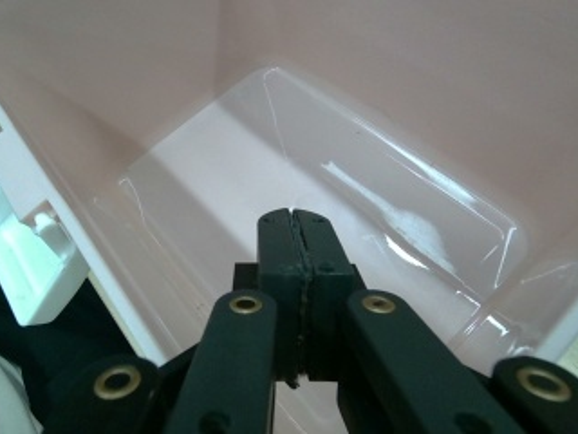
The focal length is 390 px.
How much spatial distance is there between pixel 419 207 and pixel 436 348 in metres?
0.17

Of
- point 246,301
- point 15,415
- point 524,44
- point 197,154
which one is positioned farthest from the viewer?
point 197,154

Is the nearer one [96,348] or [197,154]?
[96,348]

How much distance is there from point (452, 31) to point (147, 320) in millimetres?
160

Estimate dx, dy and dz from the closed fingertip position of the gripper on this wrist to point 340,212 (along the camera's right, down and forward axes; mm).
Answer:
(29, -11, 110)

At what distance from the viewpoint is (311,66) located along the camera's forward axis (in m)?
0.26

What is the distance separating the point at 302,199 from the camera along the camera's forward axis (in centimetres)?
23.0

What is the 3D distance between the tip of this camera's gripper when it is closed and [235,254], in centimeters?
10.9

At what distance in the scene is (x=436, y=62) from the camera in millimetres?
180

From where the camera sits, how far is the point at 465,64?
0.17 m

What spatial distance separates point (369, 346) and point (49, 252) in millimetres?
92

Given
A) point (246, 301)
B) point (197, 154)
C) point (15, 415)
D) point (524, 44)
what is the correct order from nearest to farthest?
point (246, 301) → point (524, 44) → point (15, 415) → point (197, 154)

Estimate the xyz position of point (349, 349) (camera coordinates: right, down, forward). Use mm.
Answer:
(12, 26, 77)

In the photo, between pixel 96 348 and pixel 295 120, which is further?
pixel 295 120

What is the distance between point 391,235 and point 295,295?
14.0 centimetres

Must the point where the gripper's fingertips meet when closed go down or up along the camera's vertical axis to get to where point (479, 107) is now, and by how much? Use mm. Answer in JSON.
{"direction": "up", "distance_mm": 56}

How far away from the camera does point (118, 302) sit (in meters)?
0.08

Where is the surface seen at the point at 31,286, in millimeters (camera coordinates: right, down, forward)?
(-73, 20, 105)

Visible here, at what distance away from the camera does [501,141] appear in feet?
0.60

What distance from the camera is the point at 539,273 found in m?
0.20

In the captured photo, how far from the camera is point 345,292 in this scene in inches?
3.19

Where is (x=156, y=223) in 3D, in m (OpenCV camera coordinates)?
(-0.081, 0.004, 0.231)

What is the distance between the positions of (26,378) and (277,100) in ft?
0.75

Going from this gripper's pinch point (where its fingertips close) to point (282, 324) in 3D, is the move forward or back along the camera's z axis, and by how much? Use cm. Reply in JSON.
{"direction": "back", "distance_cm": 3.0}

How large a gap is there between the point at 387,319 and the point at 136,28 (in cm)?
20.1

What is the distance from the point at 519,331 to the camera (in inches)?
7.37

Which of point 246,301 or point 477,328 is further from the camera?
point 477,328
